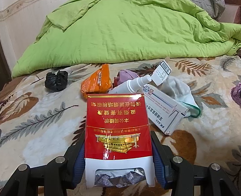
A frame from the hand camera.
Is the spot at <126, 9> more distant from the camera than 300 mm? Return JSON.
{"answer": true}
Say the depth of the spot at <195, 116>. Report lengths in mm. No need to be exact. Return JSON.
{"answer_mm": 222}
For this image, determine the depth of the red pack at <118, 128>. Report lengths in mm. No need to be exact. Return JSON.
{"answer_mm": 111}
